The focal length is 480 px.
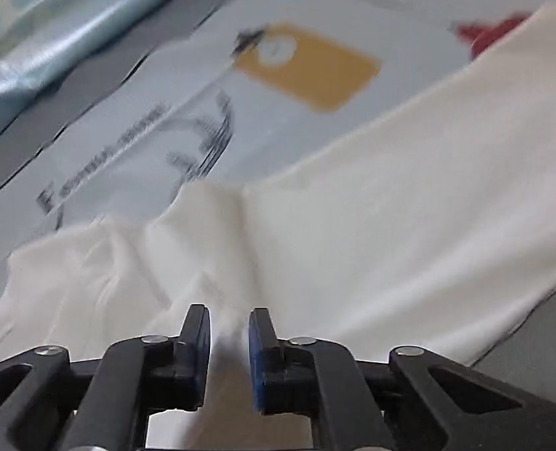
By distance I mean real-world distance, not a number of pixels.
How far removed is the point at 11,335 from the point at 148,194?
0.450ft

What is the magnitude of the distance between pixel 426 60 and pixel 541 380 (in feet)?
0.75

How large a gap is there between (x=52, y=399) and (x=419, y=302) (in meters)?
0.19

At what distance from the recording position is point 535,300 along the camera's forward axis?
20.6 cm

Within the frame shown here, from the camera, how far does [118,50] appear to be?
1.493 ft

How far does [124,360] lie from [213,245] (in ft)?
0.54

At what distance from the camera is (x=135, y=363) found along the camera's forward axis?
86 millimetres

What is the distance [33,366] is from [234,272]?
0.17 m

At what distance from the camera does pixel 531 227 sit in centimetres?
22.7

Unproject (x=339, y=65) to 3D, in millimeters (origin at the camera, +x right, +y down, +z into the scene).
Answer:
(47, -117, 342)

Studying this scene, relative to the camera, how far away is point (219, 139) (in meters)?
0.33

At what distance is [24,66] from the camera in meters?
0.46

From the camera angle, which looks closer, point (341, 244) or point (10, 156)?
point (341, 244)

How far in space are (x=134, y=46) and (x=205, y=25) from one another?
0.260 ft

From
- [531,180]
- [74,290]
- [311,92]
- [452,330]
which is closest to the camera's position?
[452,330]

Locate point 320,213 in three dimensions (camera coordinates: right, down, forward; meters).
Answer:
(0.024, -0.007, 0.274)

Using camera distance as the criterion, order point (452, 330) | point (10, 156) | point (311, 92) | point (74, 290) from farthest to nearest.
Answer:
point (10, 156) → point (311, 92) → point (74, 290) → point (452, 330)

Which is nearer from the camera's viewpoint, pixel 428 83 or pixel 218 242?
pixel 218 242

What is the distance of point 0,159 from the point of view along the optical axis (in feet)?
1.36

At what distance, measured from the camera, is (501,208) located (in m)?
0.24

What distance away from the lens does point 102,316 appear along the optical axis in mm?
258

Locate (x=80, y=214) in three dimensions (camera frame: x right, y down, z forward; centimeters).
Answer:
(-14.4, -0.7, 33.5)

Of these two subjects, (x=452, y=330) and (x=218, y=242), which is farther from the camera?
(x=218, y=242)
